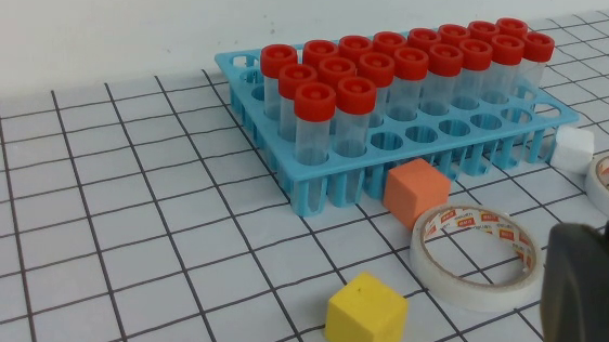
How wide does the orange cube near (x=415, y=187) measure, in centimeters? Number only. 4.8
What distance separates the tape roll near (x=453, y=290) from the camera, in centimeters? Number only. 43.7
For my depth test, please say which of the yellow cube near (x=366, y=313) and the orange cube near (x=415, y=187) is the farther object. orange cube
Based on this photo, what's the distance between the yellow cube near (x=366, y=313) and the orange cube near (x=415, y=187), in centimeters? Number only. 13.0
